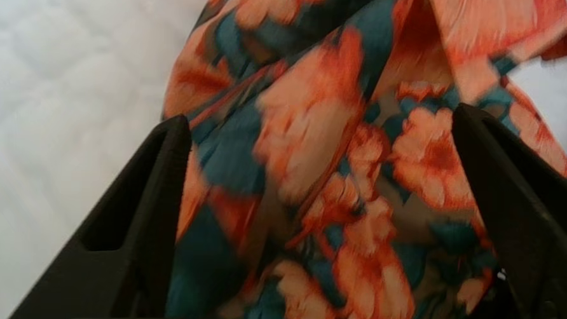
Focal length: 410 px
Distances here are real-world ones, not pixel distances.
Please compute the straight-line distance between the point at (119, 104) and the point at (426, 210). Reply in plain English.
Approximately 28.0 centimetres.
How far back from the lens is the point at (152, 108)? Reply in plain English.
36.0 centimetres from the camera.
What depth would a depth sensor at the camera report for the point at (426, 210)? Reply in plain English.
34.9 centimetres, roughly.
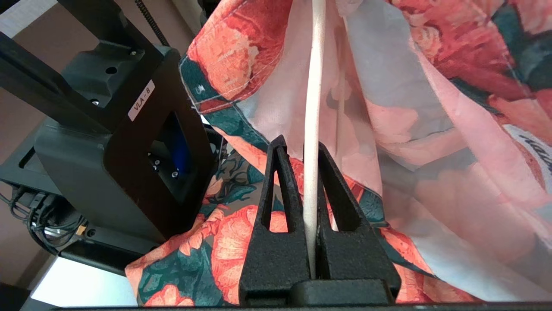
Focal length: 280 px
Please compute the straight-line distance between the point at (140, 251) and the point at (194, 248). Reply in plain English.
Approximately 13.3 centimetres.
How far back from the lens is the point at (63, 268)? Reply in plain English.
37.2 centimetres from the camera.
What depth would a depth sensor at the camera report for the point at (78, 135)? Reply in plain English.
21.0 centimetres, roughly.
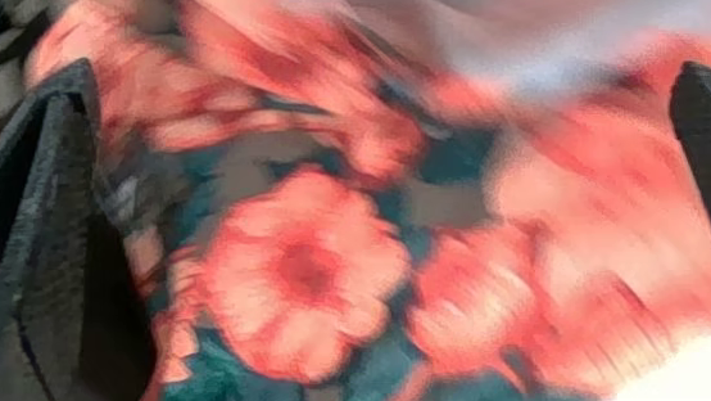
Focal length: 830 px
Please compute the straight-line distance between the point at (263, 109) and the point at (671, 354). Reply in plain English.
Approximately 23.8 centimetres.
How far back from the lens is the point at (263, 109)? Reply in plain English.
44.7 centimetres from the camera.
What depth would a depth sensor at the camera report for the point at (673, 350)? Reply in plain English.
31.2 centimetres, roughly.
